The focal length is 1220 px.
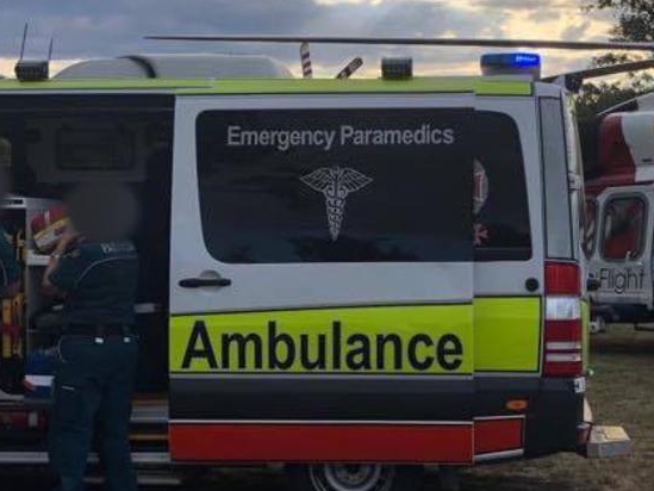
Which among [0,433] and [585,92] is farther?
[585,92]

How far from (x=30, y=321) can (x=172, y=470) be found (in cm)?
131

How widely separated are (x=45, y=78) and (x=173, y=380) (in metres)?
1.69

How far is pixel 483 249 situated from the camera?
19.3ft

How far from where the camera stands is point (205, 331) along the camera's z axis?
5.92 meters

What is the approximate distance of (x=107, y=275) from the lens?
5.96m

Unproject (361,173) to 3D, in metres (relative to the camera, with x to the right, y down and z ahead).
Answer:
(0.17, -0.35, 5.89)

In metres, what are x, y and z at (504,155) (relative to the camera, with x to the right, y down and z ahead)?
(0.86, -0.44, 5.91)

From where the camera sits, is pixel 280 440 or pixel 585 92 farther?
pixel 585 92

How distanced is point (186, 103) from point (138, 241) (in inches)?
41.7

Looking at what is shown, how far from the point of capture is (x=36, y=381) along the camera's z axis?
663cm

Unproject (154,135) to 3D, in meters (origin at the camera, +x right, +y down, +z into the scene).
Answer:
(-0.98, -0.63, 7.09)

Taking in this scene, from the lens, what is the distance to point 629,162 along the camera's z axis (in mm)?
14398

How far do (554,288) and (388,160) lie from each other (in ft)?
3.31

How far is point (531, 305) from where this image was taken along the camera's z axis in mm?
5814

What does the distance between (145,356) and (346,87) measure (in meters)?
1.85

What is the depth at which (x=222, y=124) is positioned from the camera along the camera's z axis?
6017 mm

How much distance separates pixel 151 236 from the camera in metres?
6.85

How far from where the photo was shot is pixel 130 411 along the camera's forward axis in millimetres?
6142

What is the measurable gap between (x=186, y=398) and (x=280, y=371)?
18.7 inches
